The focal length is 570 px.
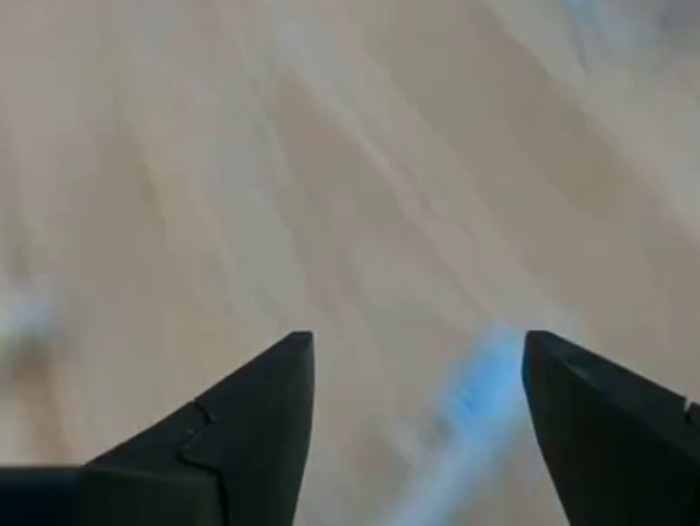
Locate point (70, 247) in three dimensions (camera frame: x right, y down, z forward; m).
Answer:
(-0.095, -0.005, 0.194)

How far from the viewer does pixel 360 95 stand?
21.0cm

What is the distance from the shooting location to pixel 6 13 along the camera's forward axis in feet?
0.865

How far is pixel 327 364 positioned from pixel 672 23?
0.180 m

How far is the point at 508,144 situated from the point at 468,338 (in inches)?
2.81

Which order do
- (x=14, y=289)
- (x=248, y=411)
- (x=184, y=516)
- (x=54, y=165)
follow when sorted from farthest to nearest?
(x=54, y=165)
(x=14, y=289)
(x=248, y=411)
(x=184, y=516)

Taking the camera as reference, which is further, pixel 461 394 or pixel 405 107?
pixel 405 107

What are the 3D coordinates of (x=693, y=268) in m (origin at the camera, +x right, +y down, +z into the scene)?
(0.100, 0.002, 0.160)

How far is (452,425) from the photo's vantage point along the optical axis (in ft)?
0.489

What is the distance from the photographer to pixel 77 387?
0.169 meters

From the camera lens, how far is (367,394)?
0.156m

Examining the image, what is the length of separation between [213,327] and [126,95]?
0.113 meters

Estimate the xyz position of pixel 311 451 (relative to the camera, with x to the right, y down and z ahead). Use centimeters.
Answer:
(-1.0, 5.0, 15.1)

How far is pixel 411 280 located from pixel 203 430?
0.366 ft

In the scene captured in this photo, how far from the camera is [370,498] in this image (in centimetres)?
14.3

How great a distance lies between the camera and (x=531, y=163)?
0.607 feet

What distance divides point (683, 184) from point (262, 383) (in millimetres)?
156

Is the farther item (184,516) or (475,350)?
(475,350)

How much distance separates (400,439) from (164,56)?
7.14 inches

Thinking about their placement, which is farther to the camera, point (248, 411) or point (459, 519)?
point (459, 519)

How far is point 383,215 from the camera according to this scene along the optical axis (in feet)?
0.602

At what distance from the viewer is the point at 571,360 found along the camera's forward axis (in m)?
0.089

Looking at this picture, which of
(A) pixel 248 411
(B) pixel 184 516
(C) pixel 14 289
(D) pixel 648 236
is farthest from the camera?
(C) pixel 14 289
